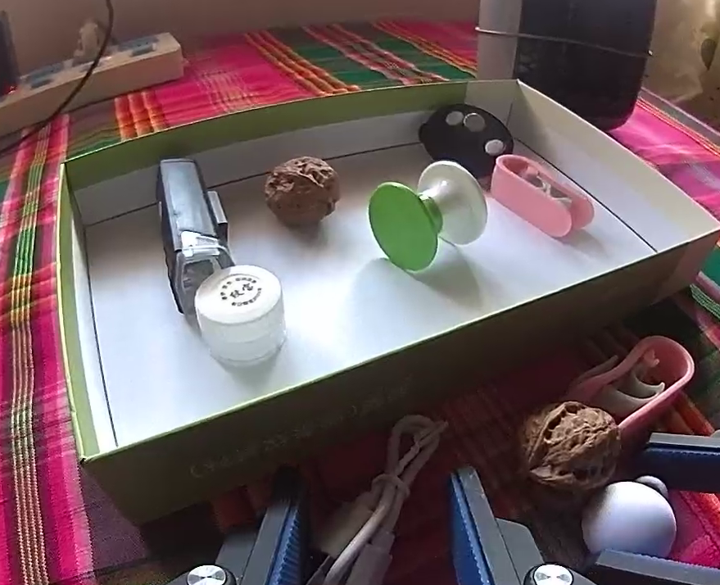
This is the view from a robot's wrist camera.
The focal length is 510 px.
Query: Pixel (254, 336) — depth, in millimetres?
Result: 143 millimetres
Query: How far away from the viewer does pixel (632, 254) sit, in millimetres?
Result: 206 millimetres
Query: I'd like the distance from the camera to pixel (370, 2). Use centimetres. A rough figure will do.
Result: 49 centimetres
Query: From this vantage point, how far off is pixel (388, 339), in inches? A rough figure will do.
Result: 6 inches
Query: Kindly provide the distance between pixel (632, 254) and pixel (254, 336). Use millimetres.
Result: 170 millimetres
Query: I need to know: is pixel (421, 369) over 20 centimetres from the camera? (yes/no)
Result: no
